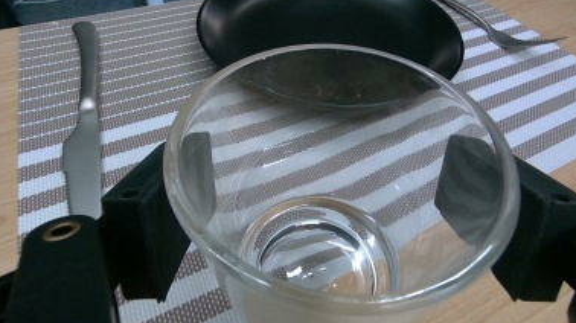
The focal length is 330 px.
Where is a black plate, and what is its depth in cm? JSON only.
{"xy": [331, 12], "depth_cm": 31.0}
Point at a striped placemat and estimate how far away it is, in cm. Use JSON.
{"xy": [552, 105], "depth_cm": 26.0}
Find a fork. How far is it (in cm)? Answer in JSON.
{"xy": [488, 26], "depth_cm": 32.7}
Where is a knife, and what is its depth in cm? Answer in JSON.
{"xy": [83, 134], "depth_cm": 20.6}
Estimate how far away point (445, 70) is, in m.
0.241
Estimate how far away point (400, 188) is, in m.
0.119
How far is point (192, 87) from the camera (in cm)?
24.6
